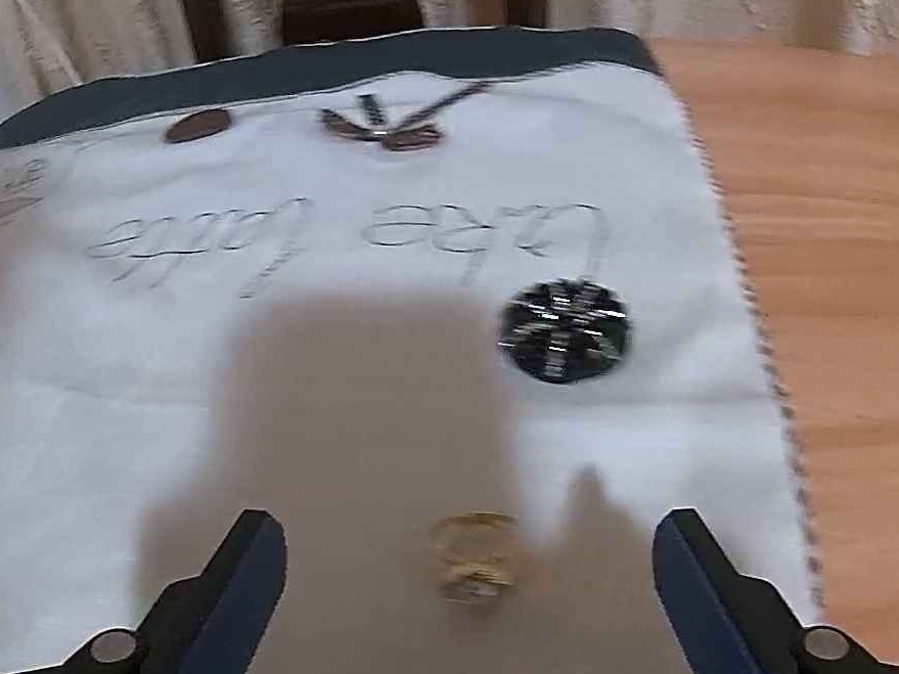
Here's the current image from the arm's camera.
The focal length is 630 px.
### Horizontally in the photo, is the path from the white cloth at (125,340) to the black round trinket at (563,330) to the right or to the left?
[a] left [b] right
[b] right

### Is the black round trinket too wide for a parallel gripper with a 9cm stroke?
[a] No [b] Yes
[a] No

